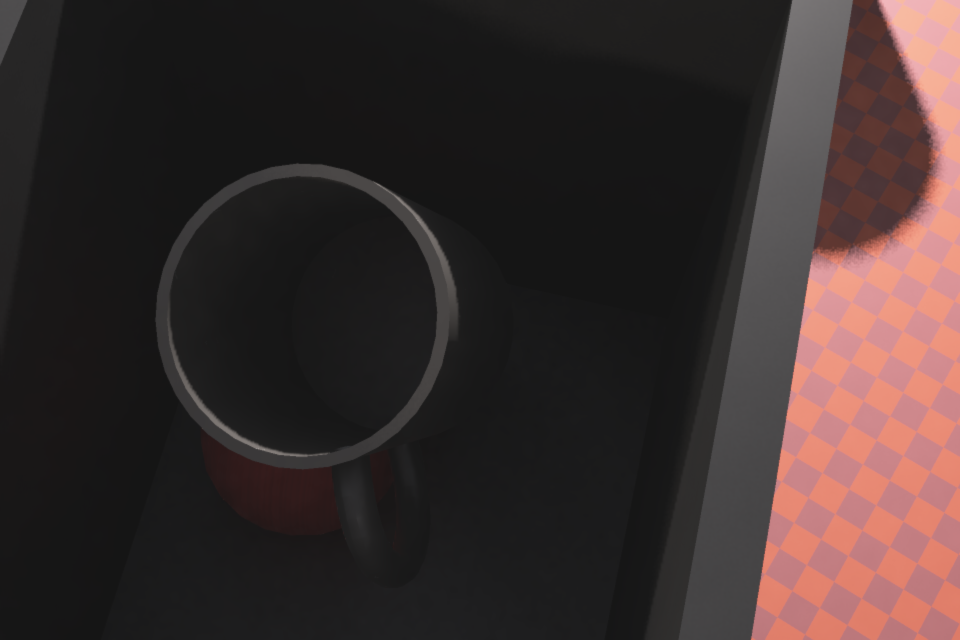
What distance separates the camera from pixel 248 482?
430 mm

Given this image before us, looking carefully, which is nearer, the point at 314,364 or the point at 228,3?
the point at 228,3

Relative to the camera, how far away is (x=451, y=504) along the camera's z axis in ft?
1.605

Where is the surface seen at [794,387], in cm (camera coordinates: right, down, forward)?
(12.0, 2.6, 50.9)

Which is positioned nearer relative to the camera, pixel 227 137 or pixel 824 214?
pixel 227 137

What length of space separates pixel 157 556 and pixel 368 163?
6.36 inches

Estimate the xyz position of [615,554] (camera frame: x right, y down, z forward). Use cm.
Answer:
(4.9, 8.5, 48.3)

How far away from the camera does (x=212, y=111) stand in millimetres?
442

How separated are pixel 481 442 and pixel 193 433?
10.7cm

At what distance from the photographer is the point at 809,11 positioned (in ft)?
1.018

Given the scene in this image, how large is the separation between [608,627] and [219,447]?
148 mm

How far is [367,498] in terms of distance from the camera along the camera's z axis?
33.3cm

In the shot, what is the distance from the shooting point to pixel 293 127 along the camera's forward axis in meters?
0.439

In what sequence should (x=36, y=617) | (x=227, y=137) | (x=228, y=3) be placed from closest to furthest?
1. (x=228, y=3)
2. (x=36, y=617)
3. (x=227, y=137)

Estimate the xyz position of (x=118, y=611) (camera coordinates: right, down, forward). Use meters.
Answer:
(-0.128, 0.103, 0.475)

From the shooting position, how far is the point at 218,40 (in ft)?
1.304

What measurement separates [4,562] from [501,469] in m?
0.187

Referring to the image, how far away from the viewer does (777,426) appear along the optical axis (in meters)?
0.275

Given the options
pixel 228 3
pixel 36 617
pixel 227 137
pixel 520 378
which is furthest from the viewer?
pixel 520 378

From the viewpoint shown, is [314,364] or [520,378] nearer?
[314,364]

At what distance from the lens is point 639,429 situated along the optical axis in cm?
50.0

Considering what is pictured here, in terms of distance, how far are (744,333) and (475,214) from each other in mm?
199

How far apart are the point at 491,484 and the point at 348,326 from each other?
103 mm
